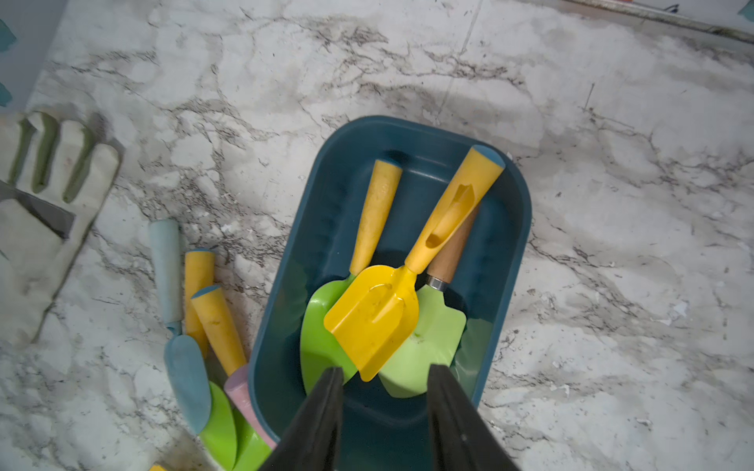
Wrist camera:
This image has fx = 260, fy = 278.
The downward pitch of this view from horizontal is 80°.
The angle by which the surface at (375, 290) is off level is 7°.
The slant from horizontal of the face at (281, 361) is 76°.
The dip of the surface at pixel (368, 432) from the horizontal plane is 82°.
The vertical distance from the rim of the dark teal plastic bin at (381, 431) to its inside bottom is 0.062 metres.
